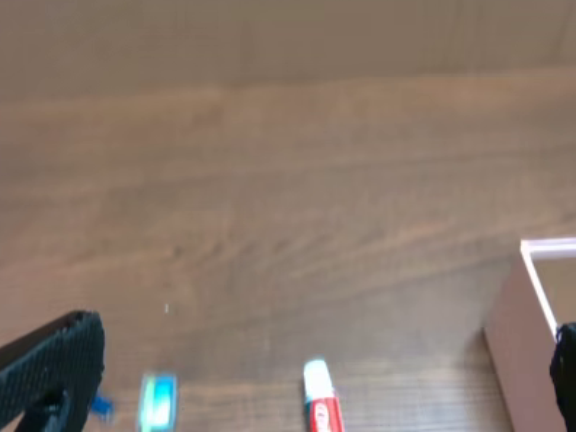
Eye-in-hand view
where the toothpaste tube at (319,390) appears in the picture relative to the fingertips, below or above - below
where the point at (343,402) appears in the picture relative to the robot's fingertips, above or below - below
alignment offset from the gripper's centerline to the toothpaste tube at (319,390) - left 0.2 in, then down 7.4 in
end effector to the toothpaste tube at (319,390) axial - 5.5 in
